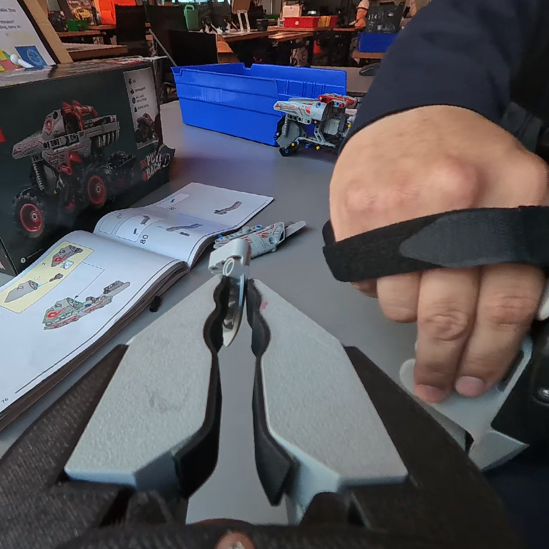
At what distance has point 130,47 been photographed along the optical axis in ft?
14.15

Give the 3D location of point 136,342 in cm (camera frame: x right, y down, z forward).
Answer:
(-3.9, 1.9, 9.1)

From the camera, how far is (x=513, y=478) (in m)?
0.18

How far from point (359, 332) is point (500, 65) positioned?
0.559 feet

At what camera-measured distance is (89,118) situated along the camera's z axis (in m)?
0.34

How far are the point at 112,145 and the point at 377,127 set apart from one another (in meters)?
0.30

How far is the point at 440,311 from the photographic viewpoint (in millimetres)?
149

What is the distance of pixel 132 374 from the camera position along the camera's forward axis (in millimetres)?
80

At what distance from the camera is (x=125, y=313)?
24.9 cm

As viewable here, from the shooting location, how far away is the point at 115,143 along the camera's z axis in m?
0.39

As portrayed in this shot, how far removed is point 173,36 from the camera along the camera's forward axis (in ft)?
9.97

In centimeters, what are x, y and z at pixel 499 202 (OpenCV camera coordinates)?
(8.7, -2.6, 15.0)

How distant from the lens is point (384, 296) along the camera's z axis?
0.538 ft

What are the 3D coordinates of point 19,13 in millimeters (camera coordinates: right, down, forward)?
(-316, -318, 437)

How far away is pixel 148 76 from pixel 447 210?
1.327 ft
